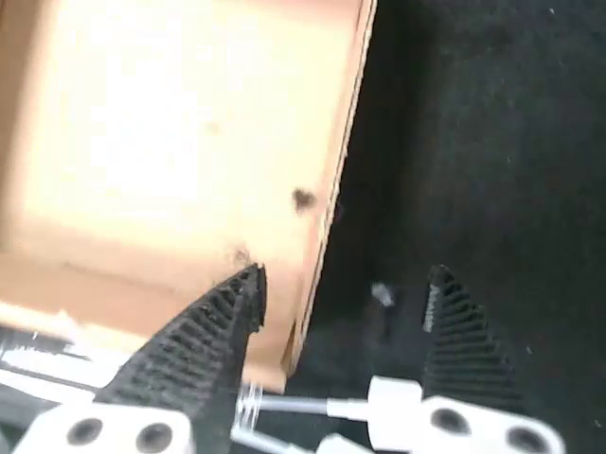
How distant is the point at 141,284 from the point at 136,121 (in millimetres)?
70

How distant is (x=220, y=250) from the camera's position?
0.182m

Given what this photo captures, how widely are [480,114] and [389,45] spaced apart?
0.046 metres

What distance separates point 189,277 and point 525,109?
0.500ft

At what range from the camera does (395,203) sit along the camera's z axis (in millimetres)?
175

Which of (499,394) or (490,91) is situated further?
(490,91)

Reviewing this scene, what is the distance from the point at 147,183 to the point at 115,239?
0.028 meters

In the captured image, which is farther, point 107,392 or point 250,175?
point 250,175

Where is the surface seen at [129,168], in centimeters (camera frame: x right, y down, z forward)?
(-7.2, -2.3, 18.5)

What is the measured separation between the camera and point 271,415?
179 millimetres

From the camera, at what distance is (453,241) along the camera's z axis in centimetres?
17.2

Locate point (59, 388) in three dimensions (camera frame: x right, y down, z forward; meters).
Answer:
(-0.104, 0.072, 0.187)

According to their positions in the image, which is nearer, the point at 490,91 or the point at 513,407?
the point at 513,407

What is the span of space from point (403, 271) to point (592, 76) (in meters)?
0.106

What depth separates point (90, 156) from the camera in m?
0.186

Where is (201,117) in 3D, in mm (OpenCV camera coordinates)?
(-41, -44, 181)

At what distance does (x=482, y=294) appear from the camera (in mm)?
171

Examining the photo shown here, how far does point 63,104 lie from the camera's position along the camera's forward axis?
7.31 inches

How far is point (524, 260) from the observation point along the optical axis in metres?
0.169

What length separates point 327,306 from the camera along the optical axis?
0.579 feet

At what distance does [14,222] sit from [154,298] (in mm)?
73
